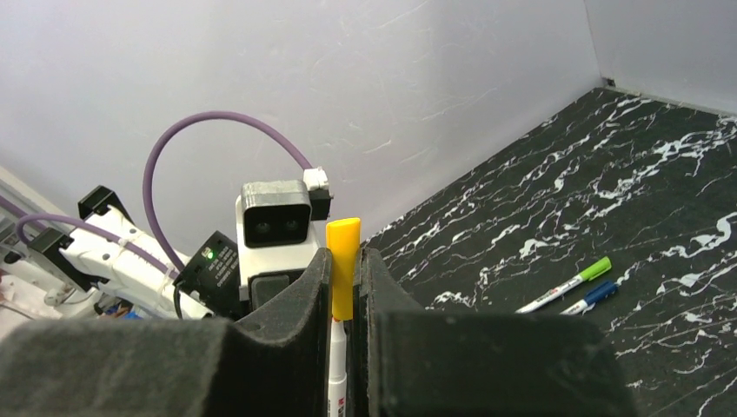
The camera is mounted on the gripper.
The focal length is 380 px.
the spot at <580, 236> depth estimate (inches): 21
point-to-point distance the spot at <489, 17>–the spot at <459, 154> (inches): 10
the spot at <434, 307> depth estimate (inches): 23
